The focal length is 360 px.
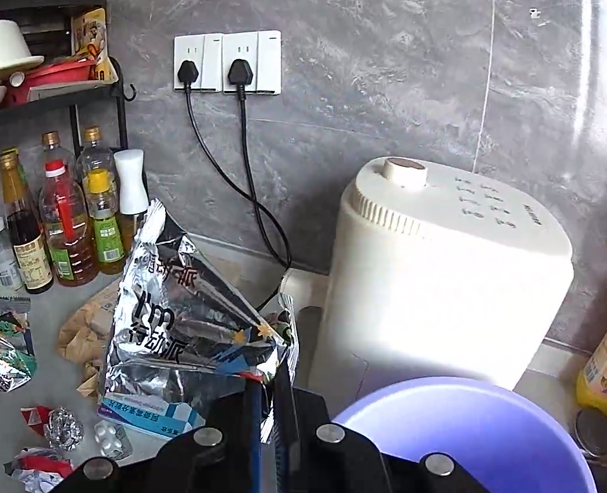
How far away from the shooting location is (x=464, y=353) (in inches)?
9.16

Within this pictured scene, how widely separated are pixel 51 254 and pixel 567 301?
80.9 centimetres

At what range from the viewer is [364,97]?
16.14 inches

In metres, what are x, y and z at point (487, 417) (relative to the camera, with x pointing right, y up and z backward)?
(0.133, -0.115, -0.205)

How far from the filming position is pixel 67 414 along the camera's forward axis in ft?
0.901

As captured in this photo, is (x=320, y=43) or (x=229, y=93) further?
(x=229, y=93)

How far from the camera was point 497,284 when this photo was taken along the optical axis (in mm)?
209

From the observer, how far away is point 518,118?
0.347m

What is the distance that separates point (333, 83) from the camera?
415 millimetres

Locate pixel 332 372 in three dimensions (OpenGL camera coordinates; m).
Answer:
(0.028, -0.110, -0.302)

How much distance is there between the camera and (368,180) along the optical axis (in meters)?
0.279

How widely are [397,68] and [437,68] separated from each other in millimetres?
48

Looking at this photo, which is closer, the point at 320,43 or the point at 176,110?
the point at 320,43

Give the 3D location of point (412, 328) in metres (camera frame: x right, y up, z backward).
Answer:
(0.078, -0.056, -0.240)

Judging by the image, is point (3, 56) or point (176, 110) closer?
point (3, 56)

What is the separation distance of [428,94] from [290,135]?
0.191 meters

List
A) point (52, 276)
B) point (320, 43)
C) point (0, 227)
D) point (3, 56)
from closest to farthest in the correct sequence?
1. point (3, 56)
2. point (320, 43)
3. point (0, 227)
4. point (52, 276)

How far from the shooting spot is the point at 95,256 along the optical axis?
547 mm

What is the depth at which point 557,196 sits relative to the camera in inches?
14.17

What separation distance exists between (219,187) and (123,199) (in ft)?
0.535

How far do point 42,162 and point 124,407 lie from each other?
1.536ft

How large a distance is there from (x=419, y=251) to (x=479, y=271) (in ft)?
0.139

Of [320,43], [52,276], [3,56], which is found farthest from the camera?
[52,276]
